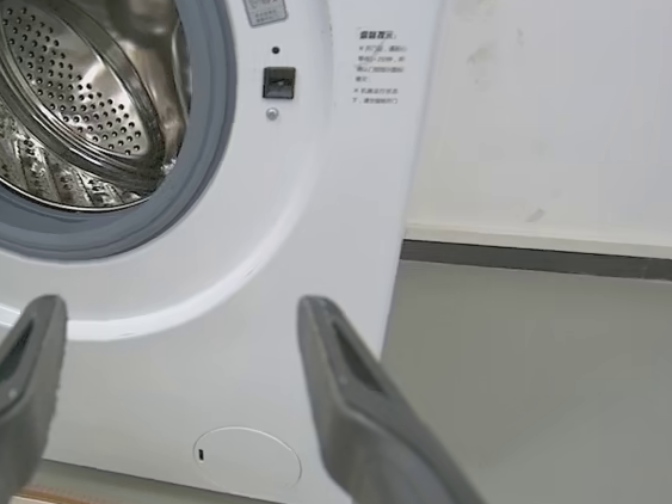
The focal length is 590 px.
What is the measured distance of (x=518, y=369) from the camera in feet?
3.079

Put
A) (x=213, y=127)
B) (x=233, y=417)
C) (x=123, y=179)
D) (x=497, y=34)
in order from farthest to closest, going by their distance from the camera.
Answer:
(x=497, y=34)
(x=123, y=179)
(x=233, y=417)
(x=213, y=127)

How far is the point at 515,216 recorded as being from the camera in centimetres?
112.2

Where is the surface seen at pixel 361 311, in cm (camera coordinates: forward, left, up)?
(50.2, -1.8, -4.8)

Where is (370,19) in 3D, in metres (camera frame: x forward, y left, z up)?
(0.390, -0.019, 0.144)

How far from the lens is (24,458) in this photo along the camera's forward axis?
77 millimetres

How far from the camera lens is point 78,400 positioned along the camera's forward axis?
1.883 ft

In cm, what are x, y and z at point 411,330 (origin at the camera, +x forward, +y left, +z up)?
(99.0, -11.1, -12.3)

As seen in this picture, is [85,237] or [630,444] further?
[630,444]

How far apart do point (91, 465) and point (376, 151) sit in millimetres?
483

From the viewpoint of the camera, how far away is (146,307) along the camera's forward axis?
1.729ft

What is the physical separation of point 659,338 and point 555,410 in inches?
10.35

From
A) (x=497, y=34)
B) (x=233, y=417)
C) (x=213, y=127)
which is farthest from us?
(x=497, y=34)

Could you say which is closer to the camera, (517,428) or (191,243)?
(191,243)

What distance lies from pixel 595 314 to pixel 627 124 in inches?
11.64

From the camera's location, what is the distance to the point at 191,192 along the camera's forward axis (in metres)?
0.469

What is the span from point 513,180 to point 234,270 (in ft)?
2.303

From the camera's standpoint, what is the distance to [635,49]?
0.990 metres

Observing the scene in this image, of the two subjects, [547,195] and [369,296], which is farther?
[547,195]

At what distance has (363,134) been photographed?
0.427 m

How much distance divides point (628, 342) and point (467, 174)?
0.348 m

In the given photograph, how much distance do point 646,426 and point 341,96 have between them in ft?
2.232

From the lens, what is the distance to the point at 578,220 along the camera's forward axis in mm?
1125
